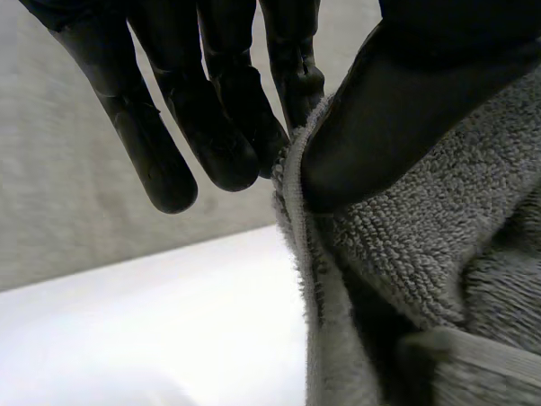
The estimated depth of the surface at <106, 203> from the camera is 58.7 centimetres.
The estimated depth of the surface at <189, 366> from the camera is 29.6 centimetres.
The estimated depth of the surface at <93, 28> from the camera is 10.2 centimetres.
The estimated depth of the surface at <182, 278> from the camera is 50.8 centimetres.
